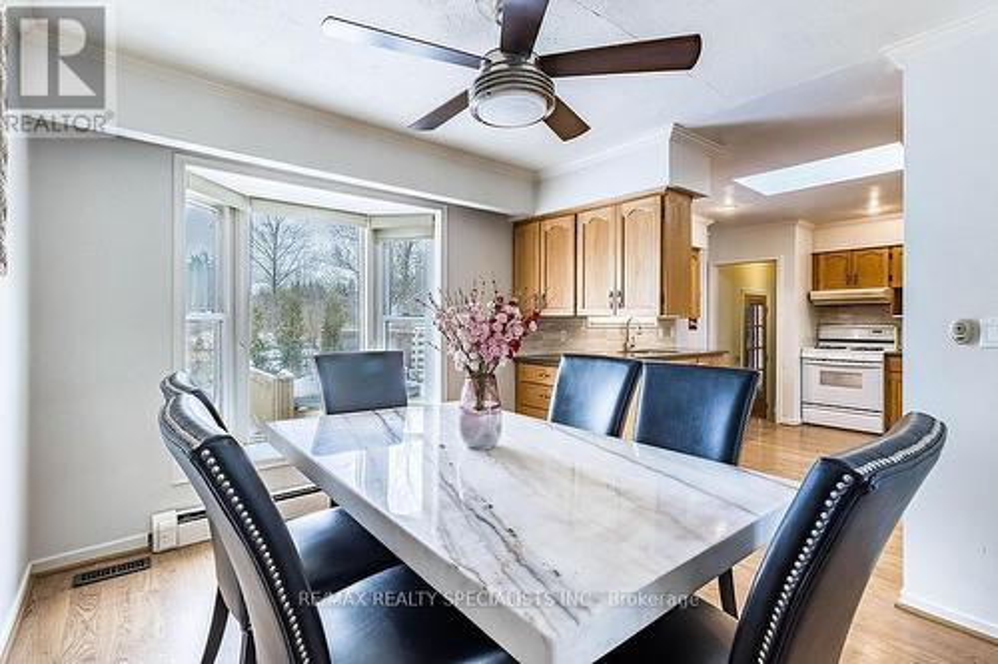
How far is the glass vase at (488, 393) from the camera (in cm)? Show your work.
Endpoints: (460, 398), (501, 398)
Physical span ≈ 13.5 cm
Span in pixels = 501 − 460 = 41 px
Focal length ≈ 490 px
Depth = focal length × physical span / span in pixels = 490 × 13.5 / 41 = 161.3 cm
